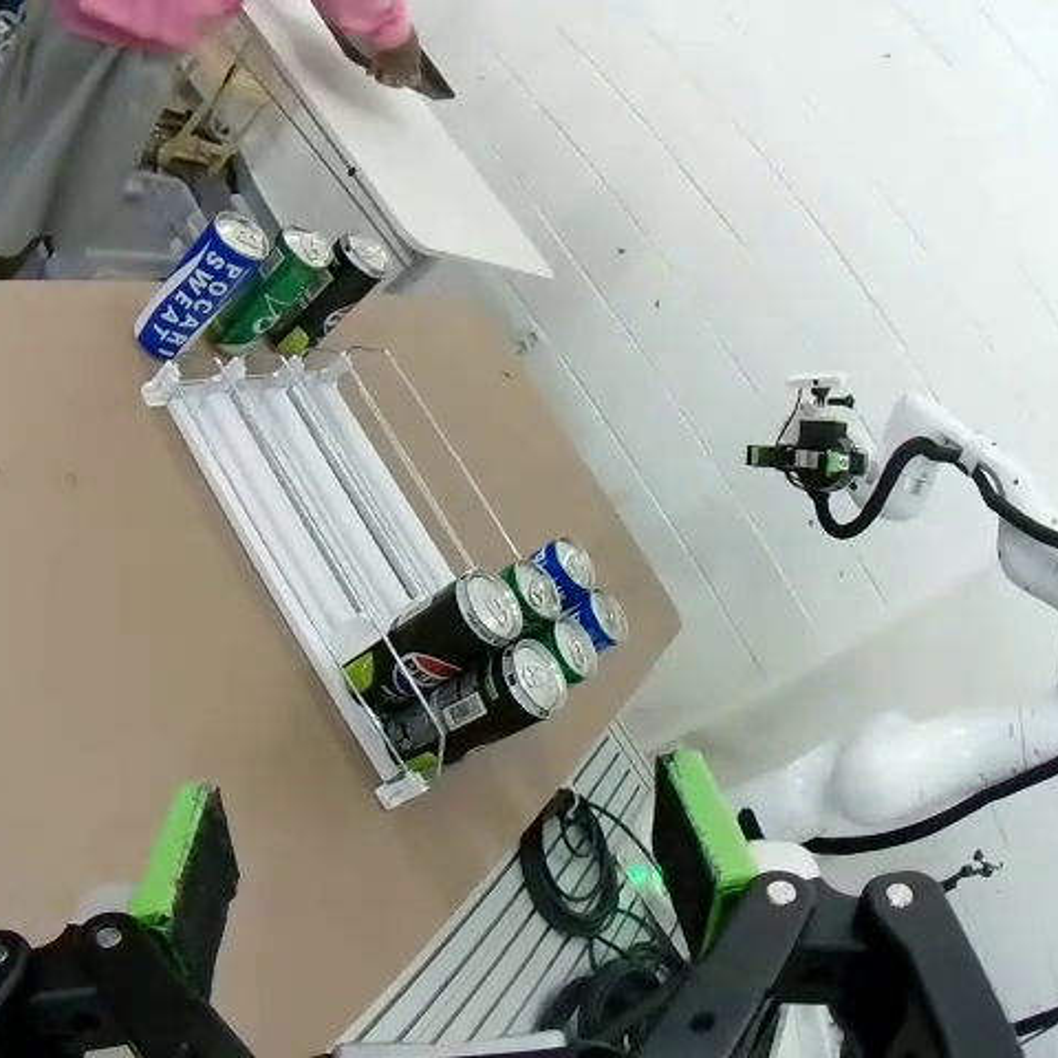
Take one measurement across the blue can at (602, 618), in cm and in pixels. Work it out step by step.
Real size ≈ 5.0 cm
Edge pixels: (586, 596), (620, 643)
Size in pixels = √((620 − 586)² + (643 − 596)²) = 58 px
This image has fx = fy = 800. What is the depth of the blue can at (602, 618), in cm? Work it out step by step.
Distance = focal length × real size ÷ size in pixels = 800 × 5.0 ÷ 58 = 69.0 cm
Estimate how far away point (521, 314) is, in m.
2.23
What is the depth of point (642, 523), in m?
2.17
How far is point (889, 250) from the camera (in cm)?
170.8
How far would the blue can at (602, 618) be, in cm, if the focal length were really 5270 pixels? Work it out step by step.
Distance = focal length × real size ÷ size in pixels = 5270 × 5.0 ÷ 58 = 454.3 cm
